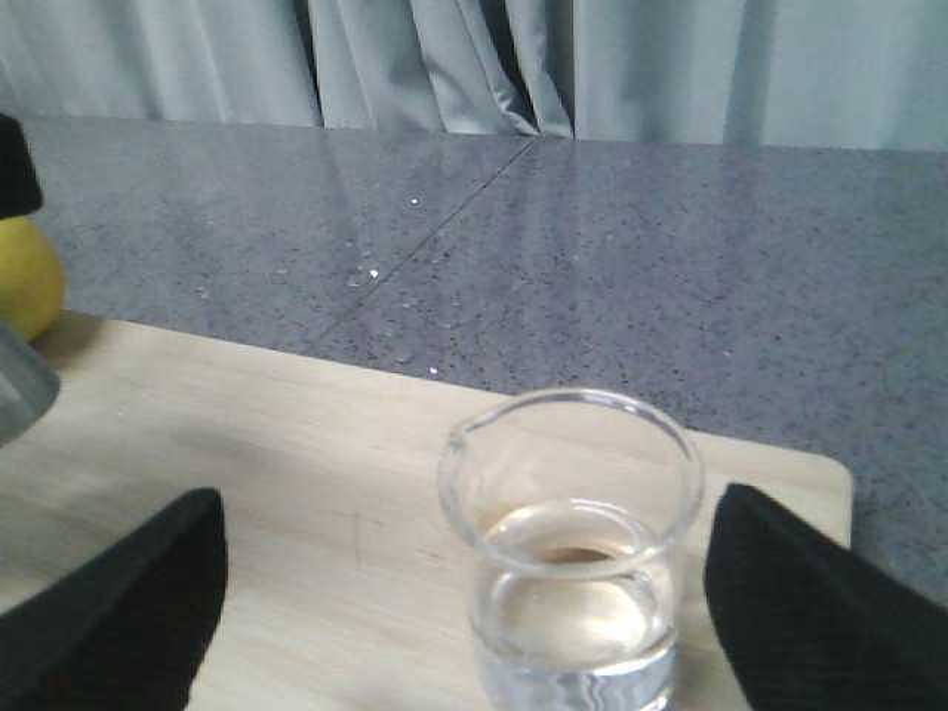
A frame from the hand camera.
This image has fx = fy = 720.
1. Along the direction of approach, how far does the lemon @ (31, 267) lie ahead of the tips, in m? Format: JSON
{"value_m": 0.190}
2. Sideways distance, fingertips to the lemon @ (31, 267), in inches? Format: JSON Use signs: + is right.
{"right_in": -7.0}
